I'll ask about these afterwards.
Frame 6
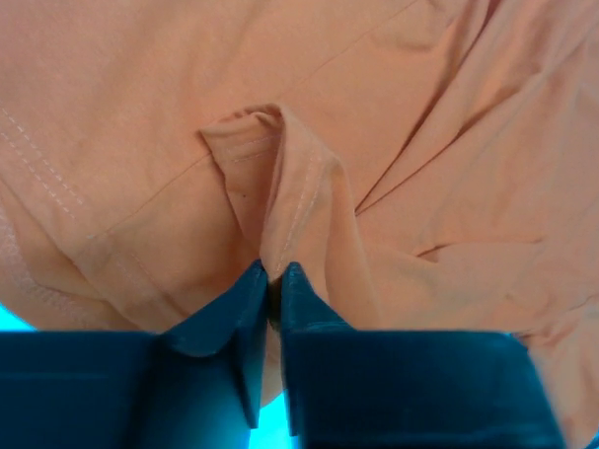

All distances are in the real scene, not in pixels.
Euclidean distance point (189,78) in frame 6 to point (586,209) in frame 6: 32.4 cm
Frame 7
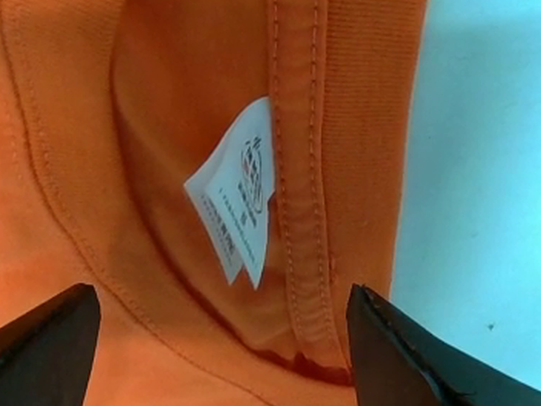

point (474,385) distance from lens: 8.6 cm
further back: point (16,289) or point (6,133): Point (16,289)
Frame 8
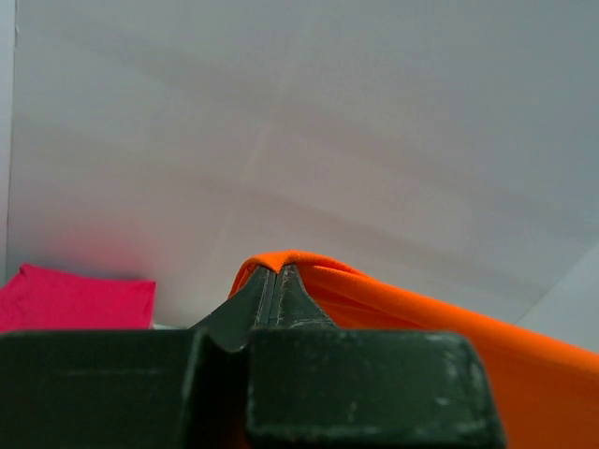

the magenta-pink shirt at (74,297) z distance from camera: 65.5 cm
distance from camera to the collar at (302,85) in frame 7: 12.3 cm
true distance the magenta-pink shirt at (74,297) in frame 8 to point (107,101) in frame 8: 34.9 cm
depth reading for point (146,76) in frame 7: 12.1 cm
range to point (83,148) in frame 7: 13.0 cm
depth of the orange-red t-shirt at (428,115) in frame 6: 21.9 cm
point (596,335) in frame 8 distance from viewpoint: 80.5 cm
